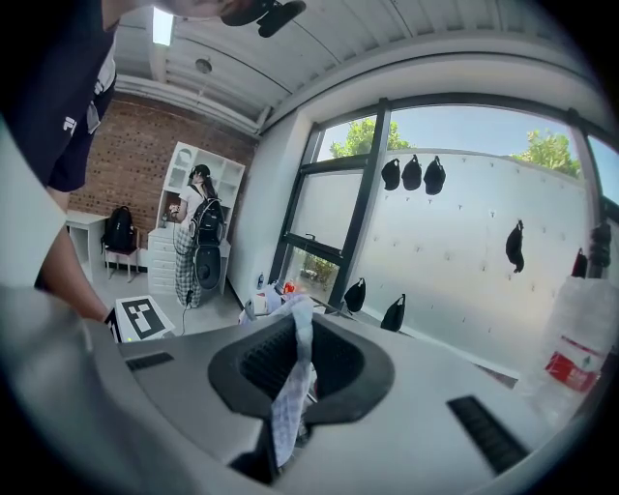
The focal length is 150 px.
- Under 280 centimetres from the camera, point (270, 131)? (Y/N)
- Y
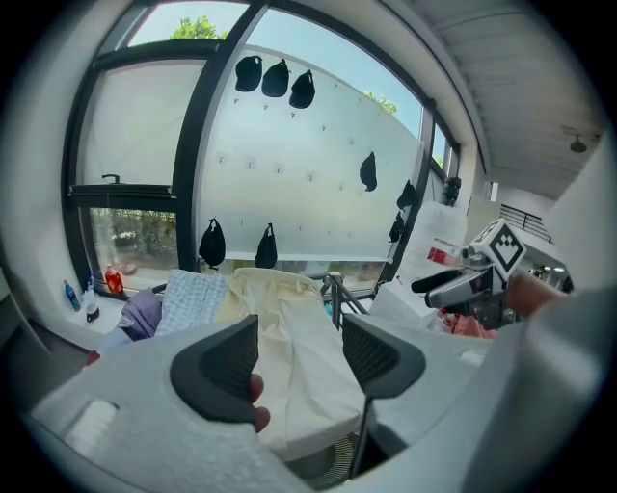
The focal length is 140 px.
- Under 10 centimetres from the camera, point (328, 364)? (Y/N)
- N
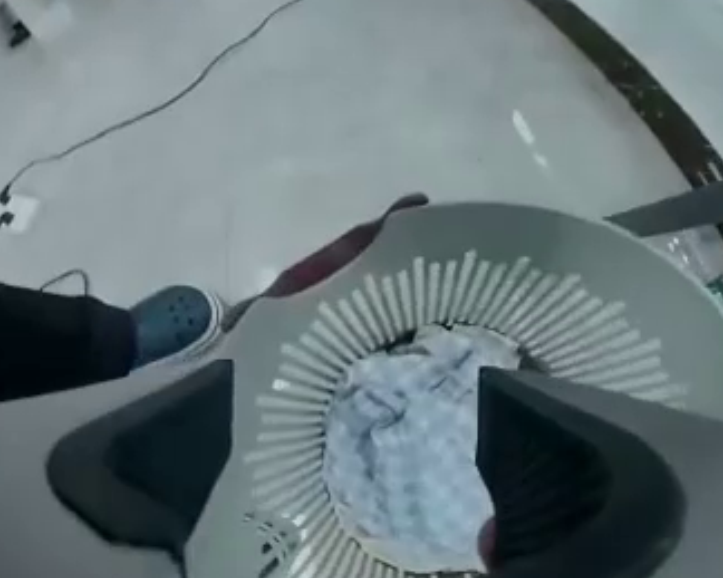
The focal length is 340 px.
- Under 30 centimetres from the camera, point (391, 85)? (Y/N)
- N
